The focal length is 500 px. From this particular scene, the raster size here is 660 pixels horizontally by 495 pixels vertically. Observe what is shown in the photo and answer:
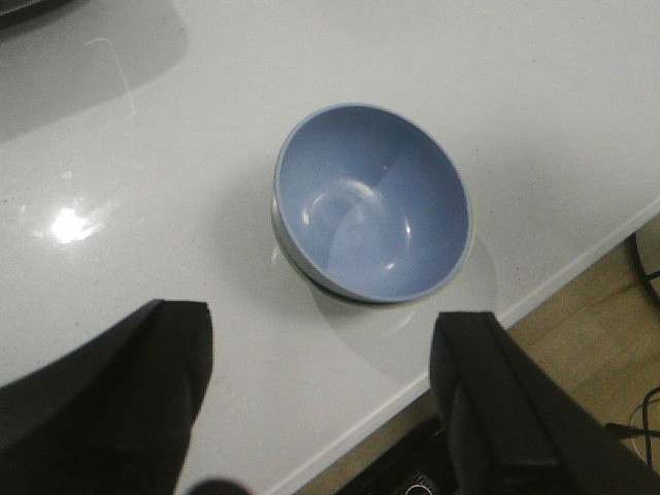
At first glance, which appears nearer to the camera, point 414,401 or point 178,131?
point 414,401

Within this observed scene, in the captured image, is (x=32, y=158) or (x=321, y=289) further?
(x=32, y=158)

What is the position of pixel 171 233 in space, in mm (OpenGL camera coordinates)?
(-115, -7, -368)

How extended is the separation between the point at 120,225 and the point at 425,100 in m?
0.267

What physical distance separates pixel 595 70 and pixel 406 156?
238 millimetres

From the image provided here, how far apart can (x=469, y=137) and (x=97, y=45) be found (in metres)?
0.322

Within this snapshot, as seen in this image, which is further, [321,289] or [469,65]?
[469,65]

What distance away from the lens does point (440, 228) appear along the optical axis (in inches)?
13.82

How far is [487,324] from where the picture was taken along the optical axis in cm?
10.4

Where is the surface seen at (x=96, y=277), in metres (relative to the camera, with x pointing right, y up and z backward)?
(-0.161, -0.037, -0.350)

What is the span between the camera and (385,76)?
17.48 inches

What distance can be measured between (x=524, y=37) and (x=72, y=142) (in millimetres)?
405

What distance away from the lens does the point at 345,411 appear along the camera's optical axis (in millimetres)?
332

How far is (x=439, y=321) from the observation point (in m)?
0.108

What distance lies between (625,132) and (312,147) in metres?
0.293

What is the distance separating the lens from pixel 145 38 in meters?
0.435

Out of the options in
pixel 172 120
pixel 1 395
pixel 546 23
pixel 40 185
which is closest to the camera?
pixel 1 395

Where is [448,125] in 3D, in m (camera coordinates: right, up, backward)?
(0.100, 0.084, -0.431)

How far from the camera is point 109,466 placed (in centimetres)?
7.5

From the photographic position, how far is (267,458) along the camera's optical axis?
31.6 cm

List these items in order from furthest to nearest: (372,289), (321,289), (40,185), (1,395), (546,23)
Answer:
(546,23) > (40,185) > (372,289) > (321,289) > (1,395)

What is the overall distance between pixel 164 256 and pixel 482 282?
9.17 inches

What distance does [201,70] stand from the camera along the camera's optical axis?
0.427 metres
